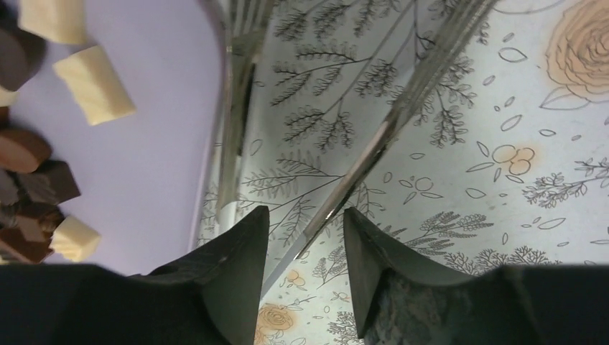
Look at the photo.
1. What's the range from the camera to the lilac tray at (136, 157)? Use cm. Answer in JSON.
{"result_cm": 18.5}
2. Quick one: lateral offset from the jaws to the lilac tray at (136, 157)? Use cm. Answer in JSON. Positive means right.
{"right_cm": -10.2}
